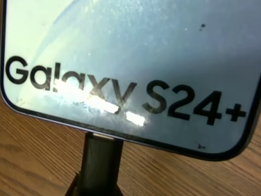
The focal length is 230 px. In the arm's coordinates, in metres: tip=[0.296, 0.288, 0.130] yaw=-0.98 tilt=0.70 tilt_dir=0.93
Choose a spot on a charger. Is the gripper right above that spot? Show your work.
Charger: at (103, 156)
Going straight down, the gripper lands at: (137, 168)
Error right in the image ≈ 0.008 m, after correcting for the viewing angle (in raw pixels, the point is left of the landing spot)
Error up in the image ≈ 0.012 m
Image right, in the arm's axes = (cos(yaw), sin(yaw)) = (cos(-0.98), sin(-0.98)) = (0.557, -0.830)
Image up, in the arm's axes = (-sin(yaw), cos(yaw)) = (0.830, 0.557)
Move = error right × image right + error up × image up = 0.008 × (0.557, -0.830) + 0.012 × (0.830, 0.557) = (0.014, 0.000) m
Target = tip + move = (0.296, 0.288) + (0.014, 0.000) = (0.310, 0.288) m
Length of the move = √(0.014² + 0.000²) = 0.014 m
Lined up (within 0.02 m)? 0.014 < 0.02, so yes
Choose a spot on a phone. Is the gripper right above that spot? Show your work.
Phone: at (144, 41)
Going straight down, the gripper lands at: (137, 168)
Error right in the image ≈ 0.024 m
Error up in the image ≈ 0.041 m
Image right, in the arm's axes = (cos(yaw), sin(yaw)) = (cos(-0.98), sin(-0.98)) = (0.557, -0.830)
Image up, in the arm's axes = (-sin(yaw), cos(yaw)) = (0.830, 0.557)
Move = error right × image right + error up × image up = 0.024 × (0.557, -0.830) + 0.041 × (0.830, 0.557) = (0.047, 0.003) m
Target = tip + move = (0.296, 0.288) + (0.047, 0.003) = (0.343, 0.291) m
Length of the move = √(0.047² + 0.003²) = 0.047 m
Lined up (within 0.02 m)? 0.047 ≥ 0.02, so no
